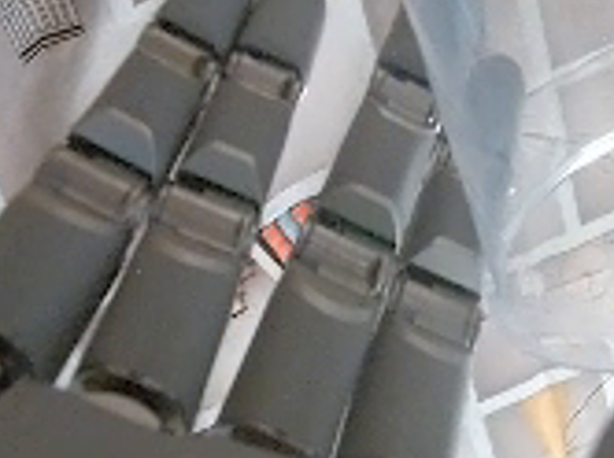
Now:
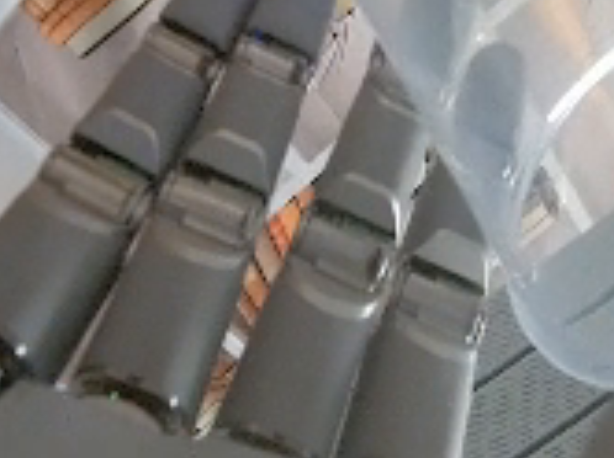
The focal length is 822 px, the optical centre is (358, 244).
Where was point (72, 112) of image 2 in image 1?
hidden
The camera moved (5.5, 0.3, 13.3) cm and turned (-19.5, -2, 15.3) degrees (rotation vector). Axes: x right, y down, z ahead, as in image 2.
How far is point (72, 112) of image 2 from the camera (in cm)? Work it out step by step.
Match in image 1: hidden, so can't triangulate
Depth by eye ≈ 71.1 cm
